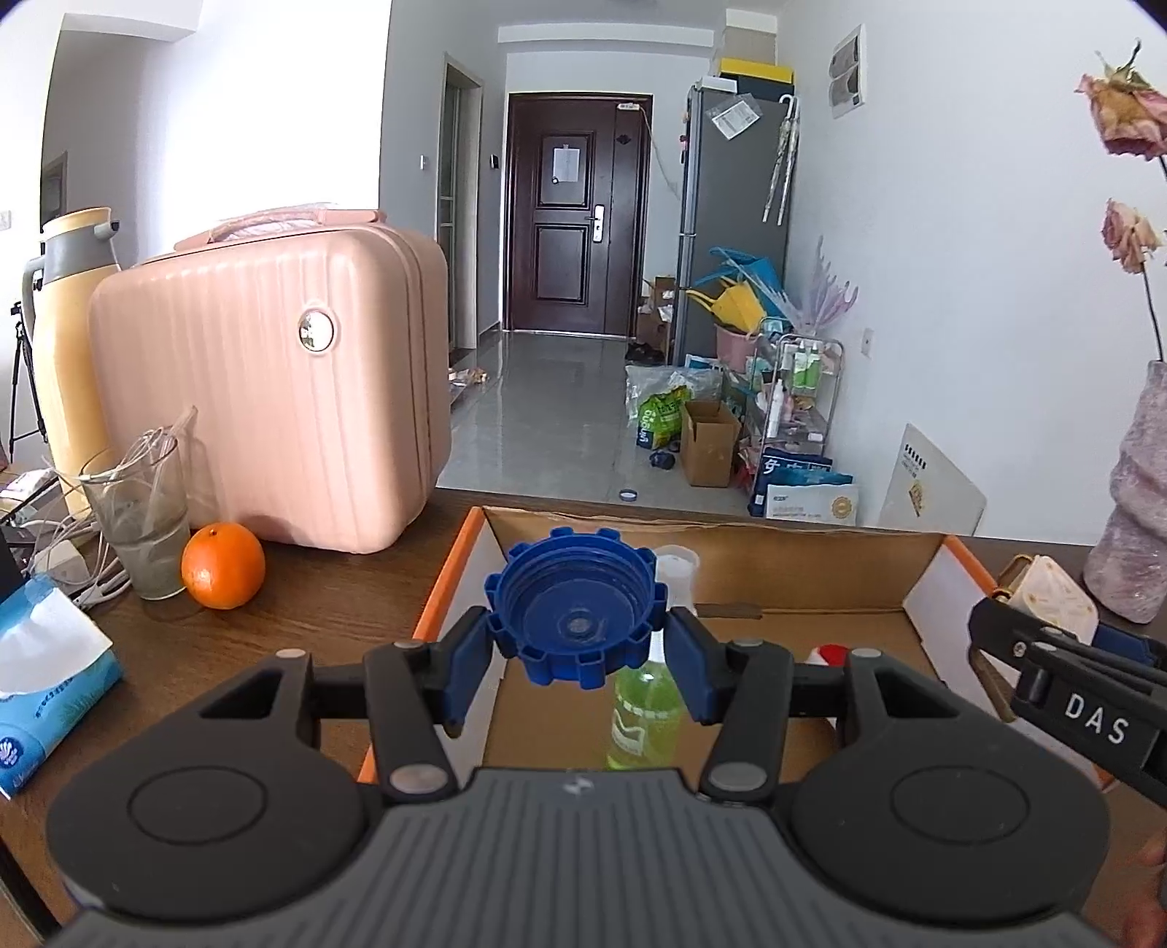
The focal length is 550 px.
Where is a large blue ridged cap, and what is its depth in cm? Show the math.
Location: (577, 604)
Endpoints: (490, 605), (664, 611)
Size in pixels = √((664 - 490)² + (611 - 605)²) = 174 px
True size ≈ 4.7 cm
Distance from the camera = focal length · true size / size in pixels = 550 · 4.7 / 174 = 14.9 cm
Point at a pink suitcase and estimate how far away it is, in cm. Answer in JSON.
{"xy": [301, 337], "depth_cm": 29.8}
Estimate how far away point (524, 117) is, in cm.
374.4
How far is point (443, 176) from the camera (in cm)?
304.8
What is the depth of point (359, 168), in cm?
209.8
